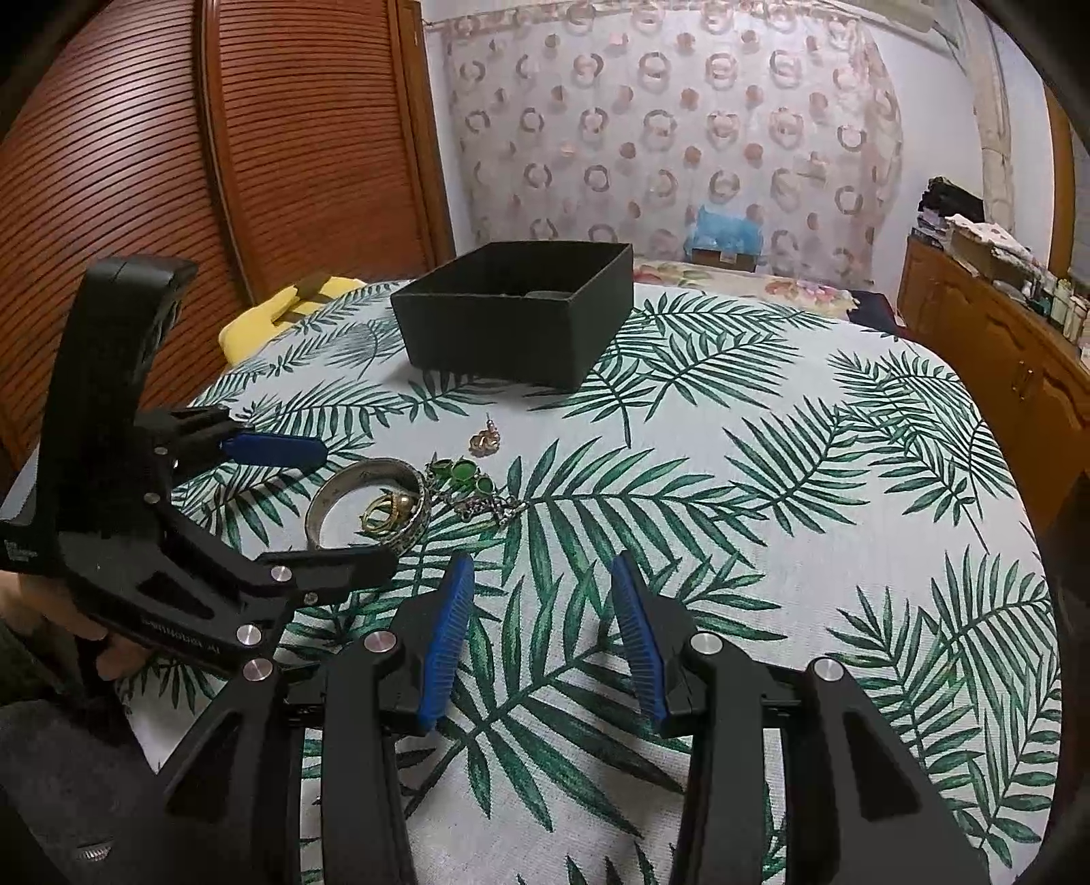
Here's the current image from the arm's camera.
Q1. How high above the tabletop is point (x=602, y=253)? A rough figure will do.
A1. ~49 mm

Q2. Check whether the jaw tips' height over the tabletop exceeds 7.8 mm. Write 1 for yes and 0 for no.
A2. 1

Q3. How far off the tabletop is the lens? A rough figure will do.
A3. ~133 mm

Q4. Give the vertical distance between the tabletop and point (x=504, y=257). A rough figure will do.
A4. ~44 mm

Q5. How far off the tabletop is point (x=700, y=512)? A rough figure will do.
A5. ~0 mm

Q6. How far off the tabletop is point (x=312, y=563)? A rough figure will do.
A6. ~33 mm

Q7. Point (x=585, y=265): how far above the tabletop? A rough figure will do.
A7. ~38 mm

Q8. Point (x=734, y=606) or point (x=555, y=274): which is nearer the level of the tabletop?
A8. Point (x=734, y=606)

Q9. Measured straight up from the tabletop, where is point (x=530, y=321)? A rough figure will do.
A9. ~43 mm

